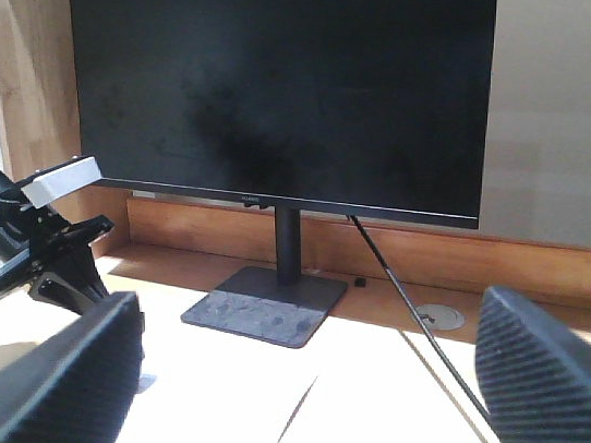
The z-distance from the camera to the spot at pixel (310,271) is 84.2 centimeters.
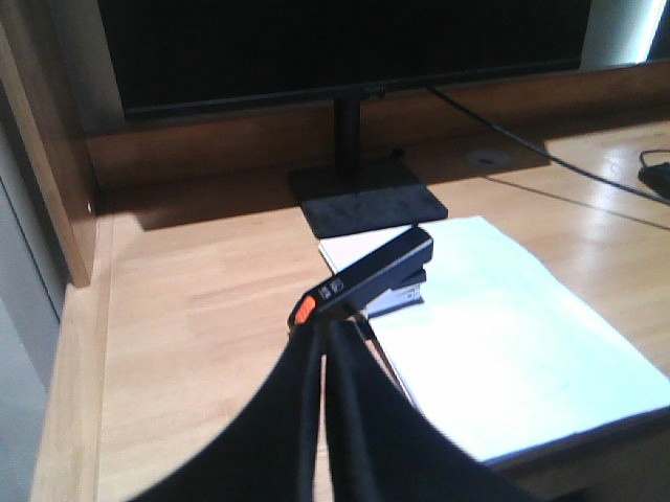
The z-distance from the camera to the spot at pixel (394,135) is 81.3 centimeters.
